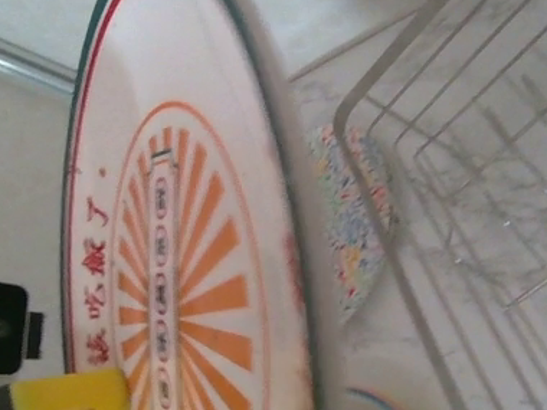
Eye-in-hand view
What's the distance from my viewpoint to the point at (385, 369)?
Around 500 millimetres

How far do you reckon the point at (385, 369) is from the point at (471, 184)?
Around 178 millimetres

Is the distance from the camera to the point at (493, 239) smaller than the distance from the camera to the point at (131, 275)?
No

Report the depth value at the point at (192, 354).
Around 132 millimetres

